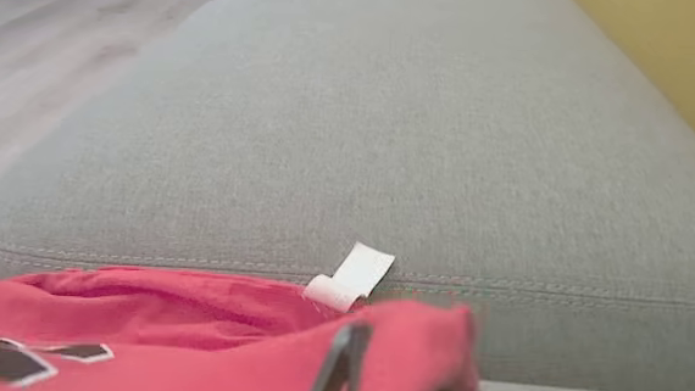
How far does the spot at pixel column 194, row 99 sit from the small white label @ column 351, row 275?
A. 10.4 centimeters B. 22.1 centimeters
B.
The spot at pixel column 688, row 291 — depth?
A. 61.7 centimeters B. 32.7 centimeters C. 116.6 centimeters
B.
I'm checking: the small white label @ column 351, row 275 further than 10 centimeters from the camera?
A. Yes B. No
A.
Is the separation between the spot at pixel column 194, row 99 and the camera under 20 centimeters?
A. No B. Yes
A.
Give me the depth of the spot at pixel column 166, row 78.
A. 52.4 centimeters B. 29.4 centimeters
A.
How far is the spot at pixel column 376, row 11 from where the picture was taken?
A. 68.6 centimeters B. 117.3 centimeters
A.
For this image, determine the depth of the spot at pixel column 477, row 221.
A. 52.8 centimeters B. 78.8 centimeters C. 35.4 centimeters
C.
